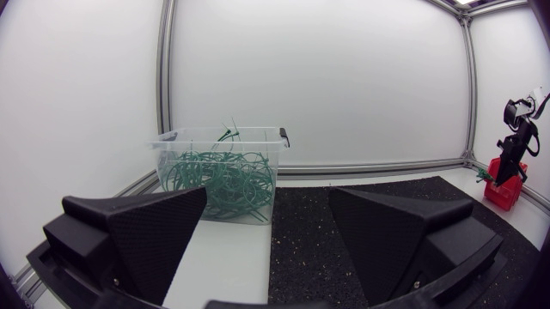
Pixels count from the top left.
Who is nearer to the camera, the spot at pixel <382, 281> or the spot at pixel <311, 35>?
[1] the spot at pixel <382, 281>
[2] the spot at pixel <311, 35>
Answer: 1
Which has the larger depth value, the spot at pixel <262, 212> or the spot at pixel <240, 57>?
[1] the spot at pixel <262, 212>
[2] the spot at pixel <240, 57>
Answer: 2
Range to the spot at pixel <195, 33>?
[1] 34.5 cm
[2] 56.5 cm
[3] 21.1 cm
Answer: 2
